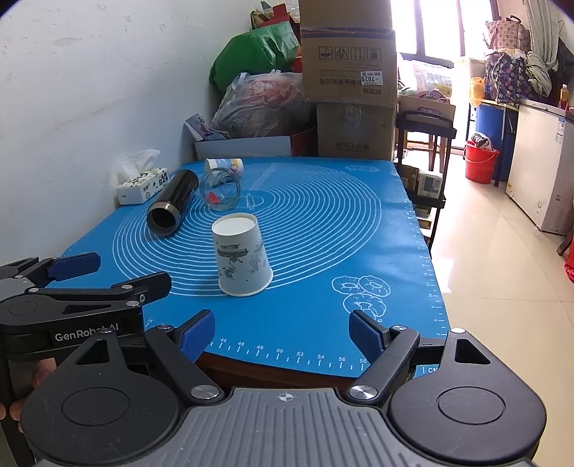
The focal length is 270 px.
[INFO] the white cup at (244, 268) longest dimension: 10 cm
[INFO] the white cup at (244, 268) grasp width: 6 cm
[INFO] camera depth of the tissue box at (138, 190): 57 cm
